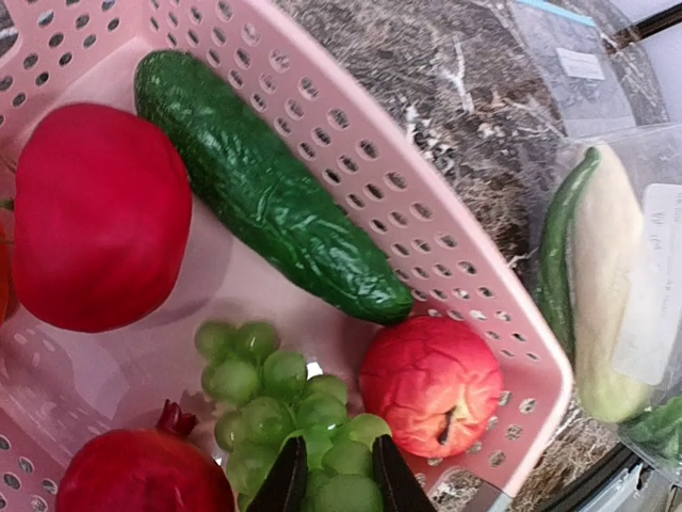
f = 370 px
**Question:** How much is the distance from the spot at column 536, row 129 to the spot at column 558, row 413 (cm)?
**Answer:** 23.3

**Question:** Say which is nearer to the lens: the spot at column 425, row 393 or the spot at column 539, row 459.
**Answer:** spot at column 425, row 393

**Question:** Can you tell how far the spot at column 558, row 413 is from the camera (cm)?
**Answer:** 13.7

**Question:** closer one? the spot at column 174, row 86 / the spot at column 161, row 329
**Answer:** spot at column 174, row 86

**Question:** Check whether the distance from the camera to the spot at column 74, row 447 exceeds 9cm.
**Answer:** Yes.

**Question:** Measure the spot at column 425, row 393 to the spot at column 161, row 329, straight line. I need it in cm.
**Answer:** 11.8

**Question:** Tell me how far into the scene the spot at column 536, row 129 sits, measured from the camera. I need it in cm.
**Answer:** 26.5

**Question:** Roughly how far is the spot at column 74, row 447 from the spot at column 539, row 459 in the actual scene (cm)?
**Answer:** 33.6

